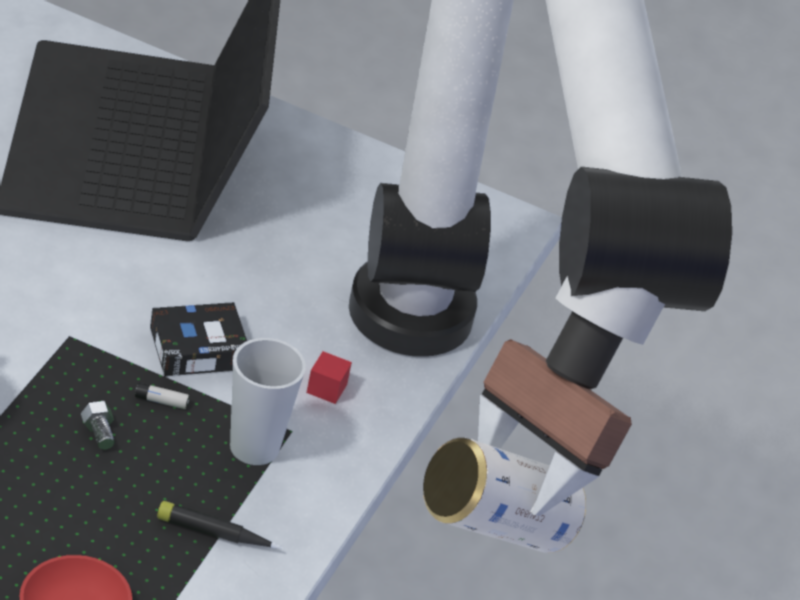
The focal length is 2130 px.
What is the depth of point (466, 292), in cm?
220.0
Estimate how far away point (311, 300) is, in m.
2.203
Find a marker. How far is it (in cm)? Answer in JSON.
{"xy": [211, 525], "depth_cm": 193.0}
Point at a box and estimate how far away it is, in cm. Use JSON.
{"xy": [196, 337], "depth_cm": 209.1}
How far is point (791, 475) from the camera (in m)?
3.295
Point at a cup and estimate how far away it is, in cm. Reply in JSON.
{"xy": [263, 397], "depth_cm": 194.5}
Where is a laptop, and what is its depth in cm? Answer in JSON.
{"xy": [137, 132], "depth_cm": 234.1}
